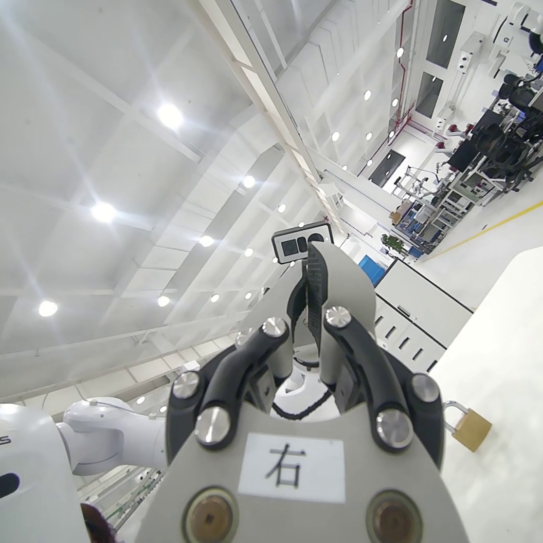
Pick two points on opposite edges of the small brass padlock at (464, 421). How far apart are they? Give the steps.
True size ≈ 4.4 cm
Edges: (453, 437), (472, 410)
Size in pixels = √((472 − 453)² + (437 − 410)²) = 33 px
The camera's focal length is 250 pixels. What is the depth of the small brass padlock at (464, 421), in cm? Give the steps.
Distance from the camera = focal length × true size ÷ size in pixels = 250 × 4.4 ÷ 33 = 33.3 cm
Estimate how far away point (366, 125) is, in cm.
518.8
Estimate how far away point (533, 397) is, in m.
0.276
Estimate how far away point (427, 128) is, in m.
5.489
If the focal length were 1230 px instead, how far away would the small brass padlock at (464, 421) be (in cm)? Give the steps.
Distance from the camera = focal length × true size ÷ size in pixels = 1230 × 4.4 ÷ 33 = 164.0 cm
